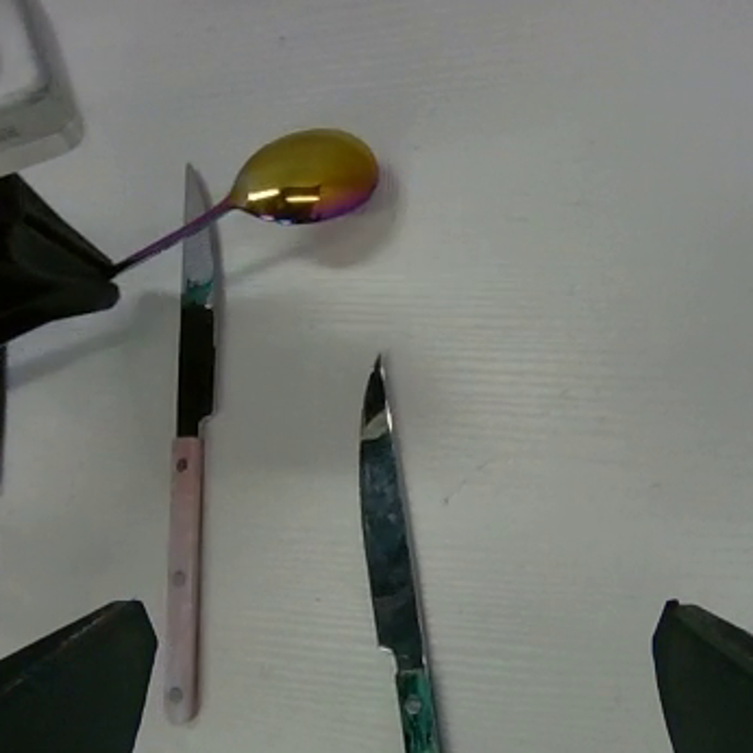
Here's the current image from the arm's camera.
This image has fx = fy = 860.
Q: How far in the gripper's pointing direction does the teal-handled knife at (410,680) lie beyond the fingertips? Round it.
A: 7 centimetres
